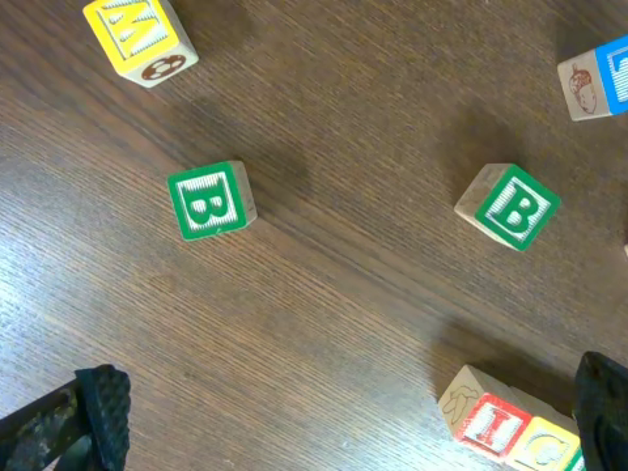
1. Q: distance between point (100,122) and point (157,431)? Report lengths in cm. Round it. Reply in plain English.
Close to 17 cm.
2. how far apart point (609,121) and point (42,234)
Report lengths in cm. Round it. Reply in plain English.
30 cm or so.
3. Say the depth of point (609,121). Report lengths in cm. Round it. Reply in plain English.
Depth: 21 cm.
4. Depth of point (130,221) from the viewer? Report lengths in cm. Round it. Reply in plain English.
I'd estimate 22 cm.
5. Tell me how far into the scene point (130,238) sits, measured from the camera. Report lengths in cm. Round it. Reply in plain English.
The depth is 22 cm.
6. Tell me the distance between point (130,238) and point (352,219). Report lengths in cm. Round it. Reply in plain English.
About 12 cm, straight-line.
